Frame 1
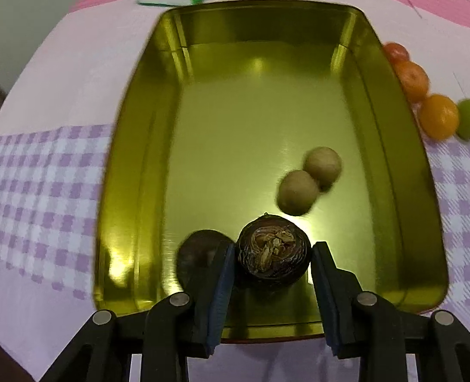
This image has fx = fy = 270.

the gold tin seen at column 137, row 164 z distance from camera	6.6 in
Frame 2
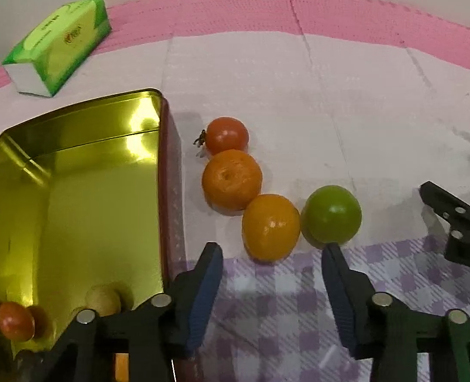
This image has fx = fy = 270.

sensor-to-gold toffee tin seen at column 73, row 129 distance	7.4 in
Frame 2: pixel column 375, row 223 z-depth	6.6 in
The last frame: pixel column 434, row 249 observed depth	6.1 in
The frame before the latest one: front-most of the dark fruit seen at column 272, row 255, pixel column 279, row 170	the dark fruit seen at column 272, row 255
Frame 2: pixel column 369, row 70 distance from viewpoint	9.2 in
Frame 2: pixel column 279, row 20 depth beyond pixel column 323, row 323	5.4 in
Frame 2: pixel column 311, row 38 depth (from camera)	10.2 in
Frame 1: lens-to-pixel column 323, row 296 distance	3.4 in
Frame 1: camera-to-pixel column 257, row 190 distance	6.7 in
